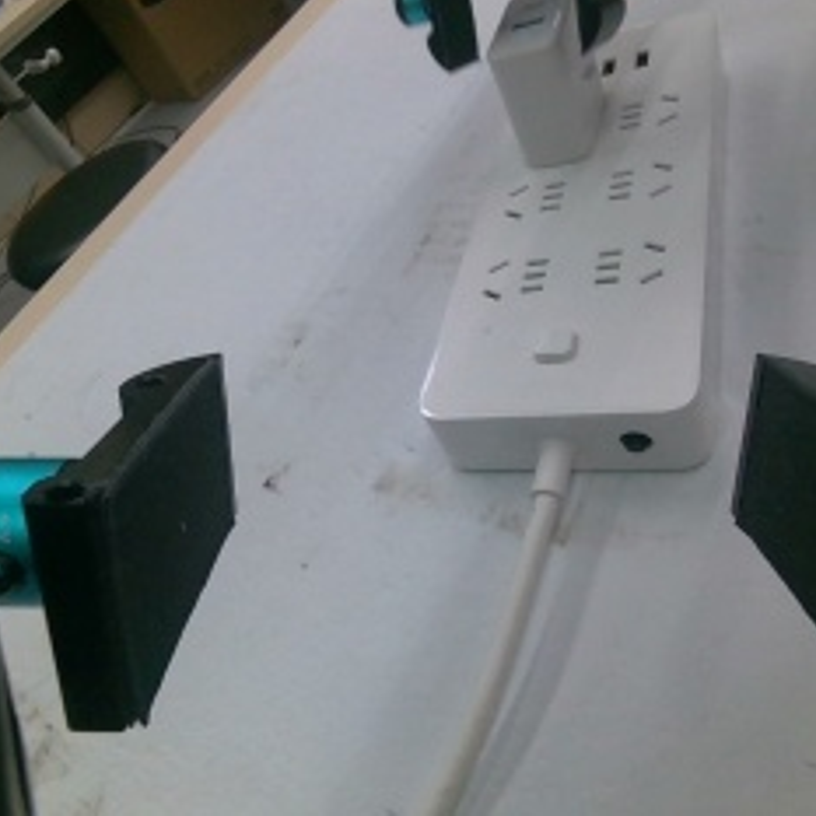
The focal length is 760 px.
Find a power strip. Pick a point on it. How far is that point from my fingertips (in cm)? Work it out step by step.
Where the fingertips would meet: at (482, 446), depth ≈ 11.4 cm
Power strip: at (579, 344), depth ≈ 23.5 cm
Forward = object depth - fingertip depth = 23.5 - 11.4 = 12.1 cm
Right of the fingertips ≈ 4.0 cm
Down from the fingertips ≈ -2.3 cm
Straight-line distance = √(forward² + right² + down²) = √(12.1² + 4.0² + (-2.3)²) = 12.9 cm
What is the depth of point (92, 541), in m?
0.072
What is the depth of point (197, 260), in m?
0.426
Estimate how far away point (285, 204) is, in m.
0.425
